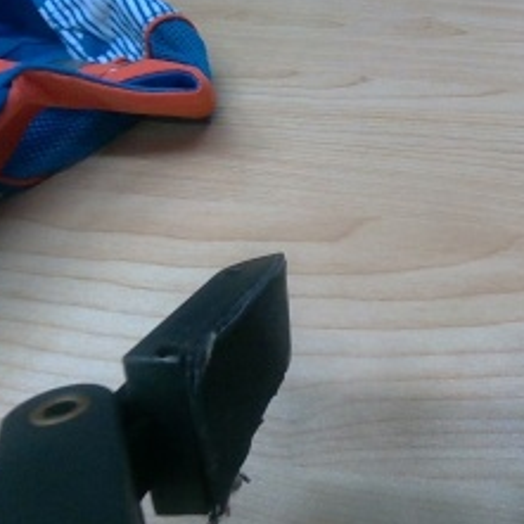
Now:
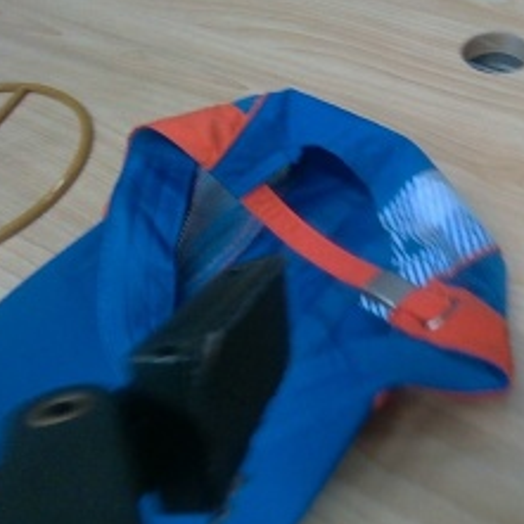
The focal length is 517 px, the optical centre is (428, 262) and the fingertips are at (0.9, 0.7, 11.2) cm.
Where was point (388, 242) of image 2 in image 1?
[63, 46]
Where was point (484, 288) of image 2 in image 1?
[182, 57]
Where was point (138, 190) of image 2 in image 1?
out of view
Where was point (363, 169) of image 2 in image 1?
out of view
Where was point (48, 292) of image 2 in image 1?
out of view
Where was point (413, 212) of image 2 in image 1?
out of view
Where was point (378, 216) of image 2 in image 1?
[40, 13]
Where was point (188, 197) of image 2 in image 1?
out of view
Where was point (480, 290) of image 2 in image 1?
[177, 59]
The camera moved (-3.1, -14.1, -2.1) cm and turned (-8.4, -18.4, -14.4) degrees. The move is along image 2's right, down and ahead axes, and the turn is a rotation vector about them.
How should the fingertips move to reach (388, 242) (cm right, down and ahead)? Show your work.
Match in image 1: (63, 46)
Lens distortion: small
Corrected for the turn = (63, 46) rotated by (8.4, 18.4, 14.4) degrees = (318, -72)
Parallax in y = -72 - 242 = -314 px
Pixels from centre = -72 - 262 = -334 px
Depth = (focal length * move down - pixels from centre * move ahead) / parallax = (517 * (-14.1) - (-334) * (-2.1)) / (-314) = (-7289.7 - 701.4) / (-314) = -7991.1 / (-314) = 25.4 cm
Right of the camera = (x - centre x) * depth / focal length = (388 - 428) * 25.4 / 517 = -2.0 cm
Down from the camera = (y - centre y) * depth / focal length = (242 - 262) * 25.4 / 517 = -1.0 cm
From the fingertips = (right, down, depth) - fingertips = (-2.0, -1.0, 25.4) - (0.9, 0.7, 11.2) = (-2.9, -1.7, 14.2) cm
Between the fingers? no
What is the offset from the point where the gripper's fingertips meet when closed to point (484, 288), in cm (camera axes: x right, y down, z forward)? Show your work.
Match in image 1: (182, 57)
Lens distortion: small
Corrected for the turn = (182, 57) rotated by (8.4, 18.4, 14.4) degrees = (418, -51)
Parallax in y = -51 - 288 = -339 px
Pixels from centre = -51 - 262 = -313 px
Depth = (focal length * move down - pixels from centre * move ahead) / parallax = (517 * (-14.1) - (-313) * (-2.1)) / (-339) = (-7289.7 - 657.3) / (-339) = -7947 / (-339) = 23.4 cm
Right of the camera = (x - centre x) * depth / focal length = (484 - 428) * 23.4 / 517 = 2.5 cm
Down from the camera = (y - centre y) * depth / focal length = (288 - 262) * 23.4 / 517 = 1.2 cm
From the fingertips = (right, down, depth) - fingertips = (2.5, 1.2, 23.4) - (0.9, 0.7, 11.2) = (1.6, 0.5, 12.2) cm
Between the fingers? no
